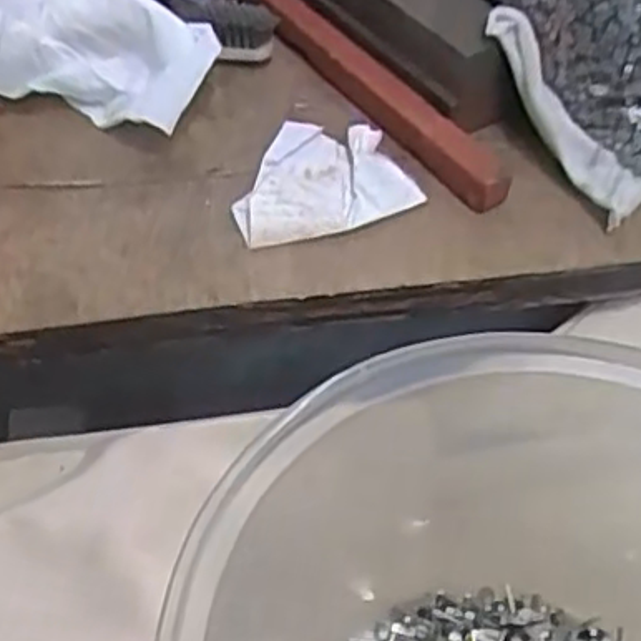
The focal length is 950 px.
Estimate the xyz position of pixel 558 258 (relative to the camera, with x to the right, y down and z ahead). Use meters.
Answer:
(0.068, -0.018, 0.272)

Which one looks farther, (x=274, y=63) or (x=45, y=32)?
(x=274, y=63)

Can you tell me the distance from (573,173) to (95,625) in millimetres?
184

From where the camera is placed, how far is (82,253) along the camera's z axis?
0.884 feet

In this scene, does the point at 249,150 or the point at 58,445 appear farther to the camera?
the point at 249,150

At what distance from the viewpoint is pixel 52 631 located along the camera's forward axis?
0.720 feet

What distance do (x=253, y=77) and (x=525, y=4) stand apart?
0.302ft

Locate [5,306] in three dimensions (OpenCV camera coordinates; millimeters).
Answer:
(-85, -4, 255)

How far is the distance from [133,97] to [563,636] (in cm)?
20.5

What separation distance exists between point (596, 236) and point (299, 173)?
0.288 feet

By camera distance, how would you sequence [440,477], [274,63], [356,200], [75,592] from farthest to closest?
[274,63] > [356,200] > [440,477] > [75,592]

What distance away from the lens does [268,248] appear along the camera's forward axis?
0.270 metres

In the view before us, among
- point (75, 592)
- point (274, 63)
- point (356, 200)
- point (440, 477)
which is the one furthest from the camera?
point (274, 63)

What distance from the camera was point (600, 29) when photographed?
0.275m

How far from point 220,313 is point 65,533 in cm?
7.2

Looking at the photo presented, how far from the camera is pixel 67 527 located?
9.23 inches

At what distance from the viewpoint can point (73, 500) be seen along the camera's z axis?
0.238m

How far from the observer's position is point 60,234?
0.899 ft

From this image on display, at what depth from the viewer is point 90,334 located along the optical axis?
25.5 centimetres

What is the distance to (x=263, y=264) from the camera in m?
0.268

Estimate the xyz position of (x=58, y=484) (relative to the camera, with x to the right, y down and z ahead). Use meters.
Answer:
(-0.068, 0.043, 0.243)

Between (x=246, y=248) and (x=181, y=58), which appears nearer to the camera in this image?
(x=246, y=248)

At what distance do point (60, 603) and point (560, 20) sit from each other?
0.210m
